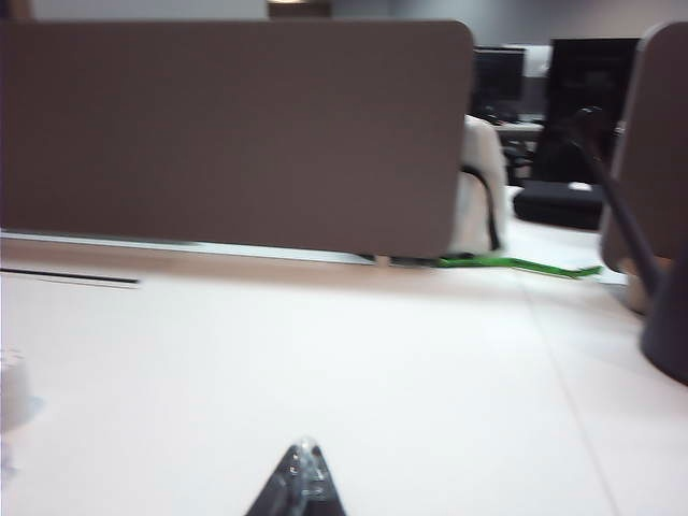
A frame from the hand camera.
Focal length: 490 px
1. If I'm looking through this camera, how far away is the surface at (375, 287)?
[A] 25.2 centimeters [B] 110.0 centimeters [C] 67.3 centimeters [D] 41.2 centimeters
C
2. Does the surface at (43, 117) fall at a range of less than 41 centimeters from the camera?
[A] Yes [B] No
B
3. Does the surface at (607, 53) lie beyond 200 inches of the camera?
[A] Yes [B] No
B
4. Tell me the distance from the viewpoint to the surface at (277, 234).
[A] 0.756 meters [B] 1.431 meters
A
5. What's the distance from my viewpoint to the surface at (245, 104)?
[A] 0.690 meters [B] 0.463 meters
A
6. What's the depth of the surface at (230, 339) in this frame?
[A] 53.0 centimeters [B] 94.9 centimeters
A
